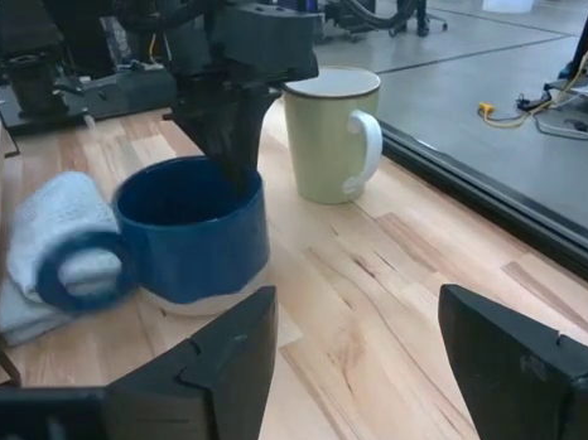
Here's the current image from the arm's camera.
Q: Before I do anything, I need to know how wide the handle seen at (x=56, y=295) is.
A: I'd put it at 0.063 m.
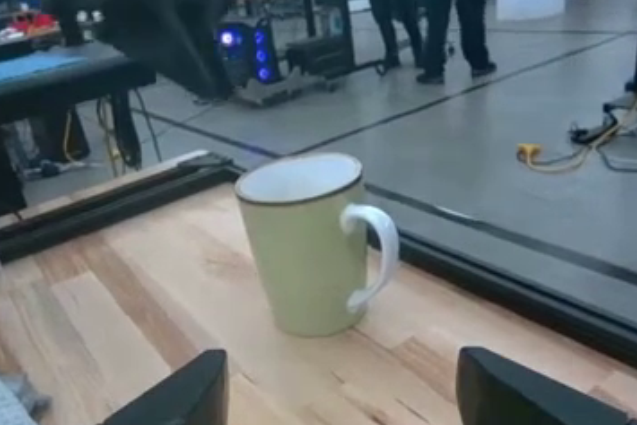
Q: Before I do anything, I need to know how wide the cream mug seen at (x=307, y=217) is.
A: I'd put it at 0.101 m.
